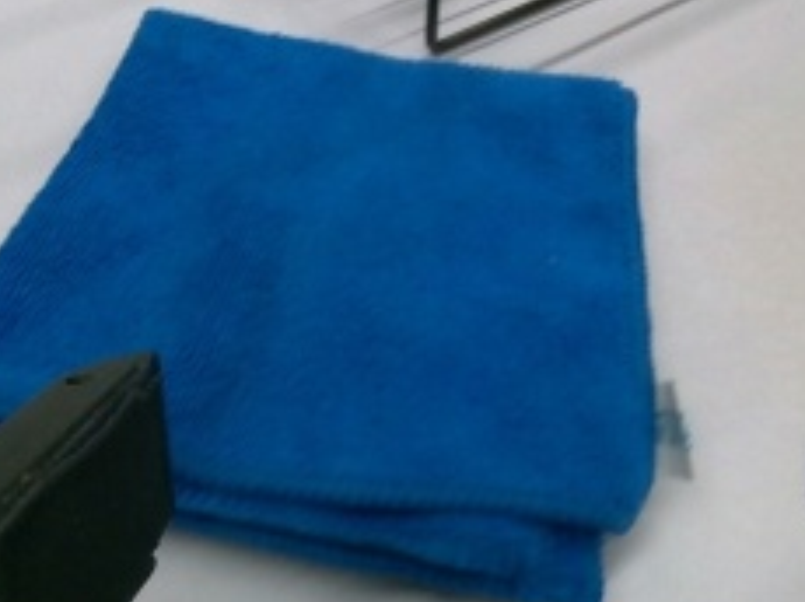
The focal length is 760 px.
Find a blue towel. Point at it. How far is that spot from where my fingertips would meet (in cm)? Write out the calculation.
Where the fingertips would meet: at (478, 390), depth ≈ 11.4 cm
Blue towel: at (327, 218), depth ≈ 19.7 cm
Ahead = object depth - fingertip depth = 19.7 - 11.4 = 8.3 cm
Right of the fingertips ≈ -3.2 cm
Down from the fingertips ≈ -3.9 cm
Distance = √(ahead² + right² + down²) = √(8.3² + (-3.2)² + (-3.9)²) = 9.7 cm
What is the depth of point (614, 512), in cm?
15.3
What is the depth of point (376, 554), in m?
0.155
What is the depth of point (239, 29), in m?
0.232
